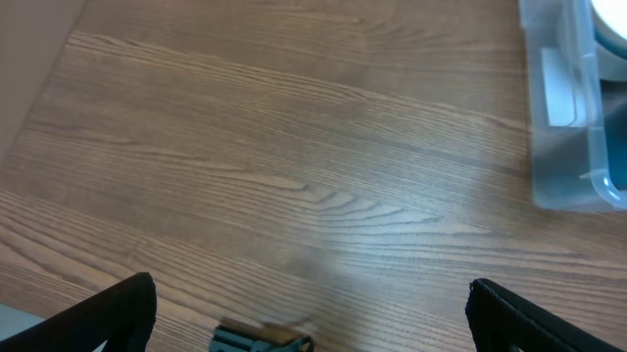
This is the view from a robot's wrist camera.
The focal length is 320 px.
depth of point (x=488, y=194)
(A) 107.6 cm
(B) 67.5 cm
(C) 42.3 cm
C
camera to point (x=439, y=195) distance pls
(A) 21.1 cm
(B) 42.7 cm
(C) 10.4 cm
B
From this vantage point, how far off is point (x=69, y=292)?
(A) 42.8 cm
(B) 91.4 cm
A
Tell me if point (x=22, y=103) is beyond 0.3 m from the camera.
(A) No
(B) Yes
B
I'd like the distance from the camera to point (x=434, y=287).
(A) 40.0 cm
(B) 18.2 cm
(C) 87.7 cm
A
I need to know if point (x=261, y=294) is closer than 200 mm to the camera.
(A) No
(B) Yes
A
